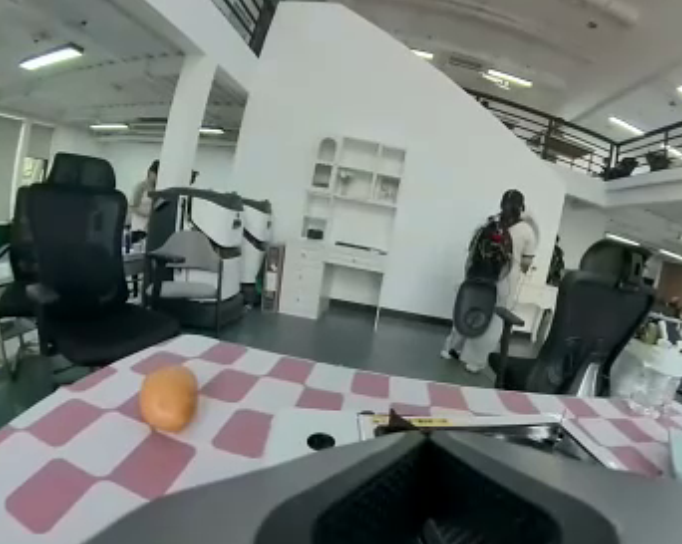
Seen from the camera, of pixel (192, 399) and pixel (435, 124) the further one is pixel (435, 124).
Seen from the camera, pixel (276, 166) lies at a depth of 335 cm.
From the look of it, pixel (302, 184) is 331 cm from the camera.
Measured from the camera, pixel (443, 323) is 329 cm away.
Looking through the camera, pixel (437, 12) is about 510 cm away.
Pixel (539, 230) is at a depth of 297 cm.
Between pixel (192, 399) and pixel (437, 12), the distance is 769 cm.
